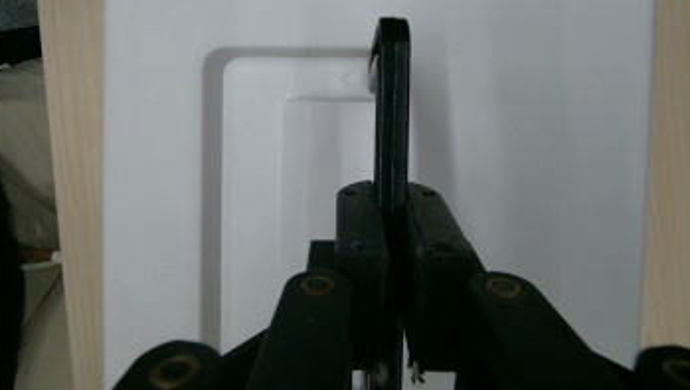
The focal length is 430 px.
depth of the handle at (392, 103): 92mm
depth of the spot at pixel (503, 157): 168mm
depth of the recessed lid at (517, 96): 166mm
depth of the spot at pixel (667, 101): 319mm
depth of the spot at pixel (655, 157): 320mm
